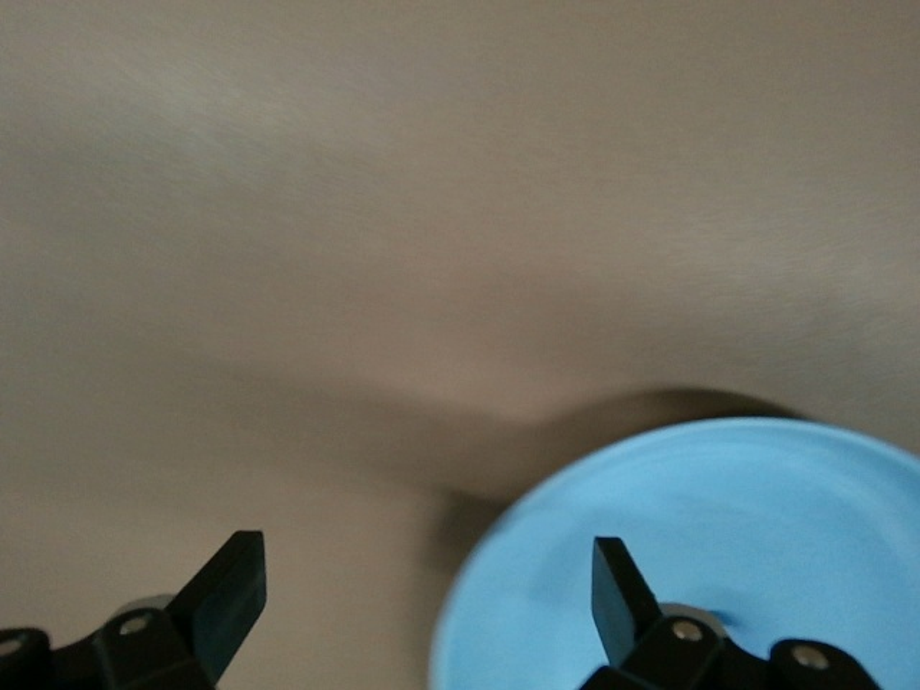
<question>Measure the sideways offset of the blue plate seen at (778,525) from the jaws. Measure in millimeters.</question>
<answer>Approximately 120 mm to the right.</answer>
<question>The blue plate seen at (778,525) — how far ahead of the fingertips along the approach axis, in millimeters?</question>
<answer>30 mm forward.</answer>
